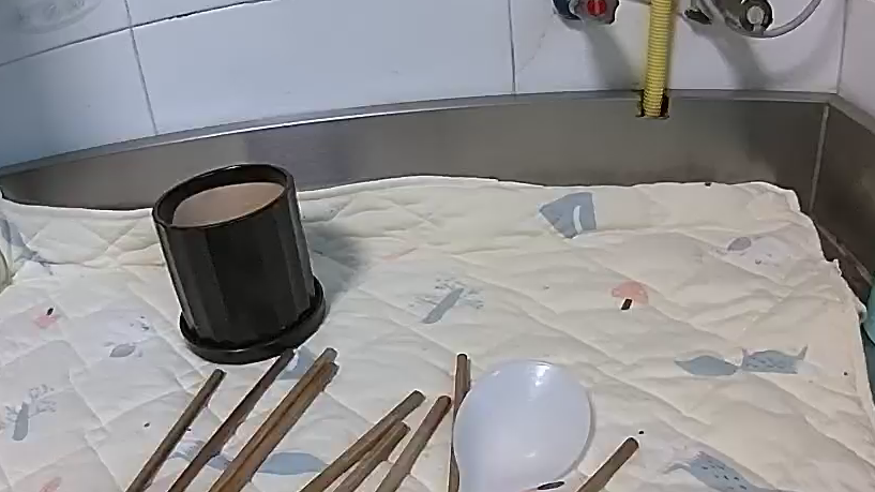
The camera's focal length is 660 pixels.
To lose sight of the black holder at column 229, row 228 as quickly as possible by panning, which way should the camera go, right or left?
Right
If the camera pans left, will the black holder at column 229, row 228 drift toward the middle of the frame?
Yes
